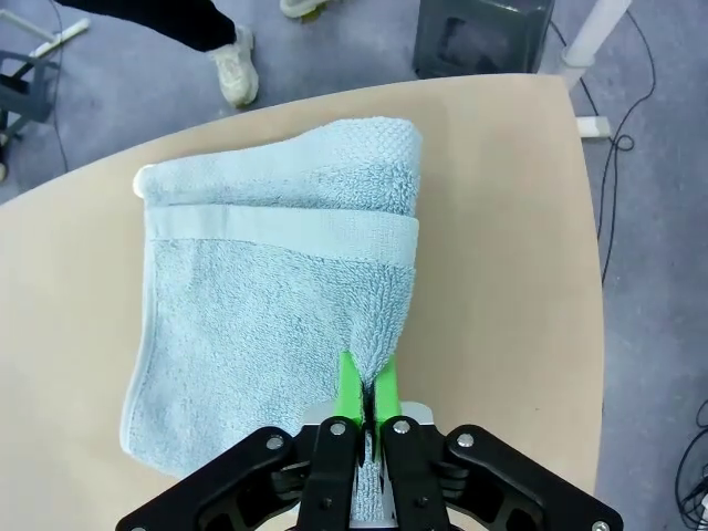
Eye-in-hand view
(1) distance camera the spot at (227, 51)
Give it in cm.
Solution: 99.6 cm
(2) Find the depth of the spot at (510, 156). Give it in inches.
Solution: 7.7 in
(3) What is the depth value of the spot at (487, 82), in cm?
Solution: 19.7 cm
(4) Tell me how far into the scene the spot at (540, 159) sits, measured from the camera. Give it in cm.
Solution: 19.3 cm
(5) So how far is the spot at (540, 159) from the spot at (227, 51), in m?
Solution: 1.096 m
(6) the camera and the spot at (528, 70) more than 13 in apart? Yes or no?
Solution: Yes
